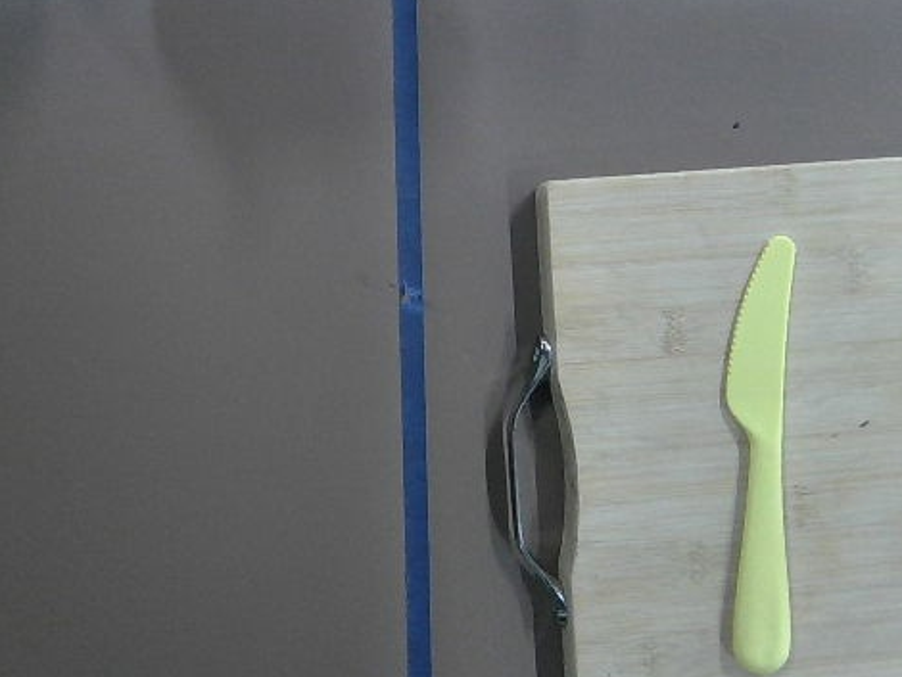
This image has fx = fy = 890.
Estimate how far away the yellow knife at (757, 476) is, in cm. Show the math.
Real size ≈ 16.9 cm
Edges: (755, 672), (761, 254)
Size in pixels = √((761 - 755)² + (672 - 254)²) = 418 px
Depth = focal length × real size / size in pixels = 890 × 16.9 / 418 = 36.0 cm
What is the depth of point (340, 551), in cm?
36.7
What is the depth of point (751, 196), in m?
0.358
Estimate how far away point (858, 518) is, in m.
0.363
